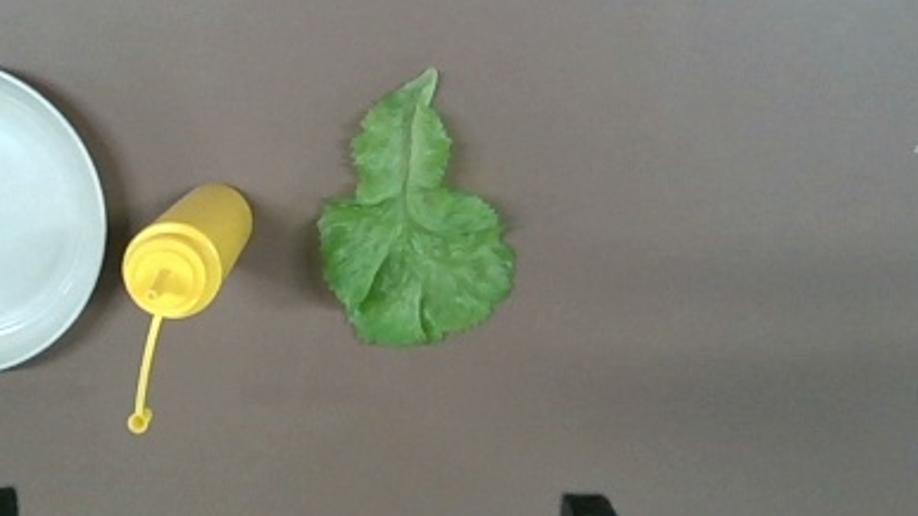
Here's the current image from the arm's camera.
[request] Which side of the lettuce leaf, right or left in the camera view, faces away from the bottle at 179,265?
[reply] right
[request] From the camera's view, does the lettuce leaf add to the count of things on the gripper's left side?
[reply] no
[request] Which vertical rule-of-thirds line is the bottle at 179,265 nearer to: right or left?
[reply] left
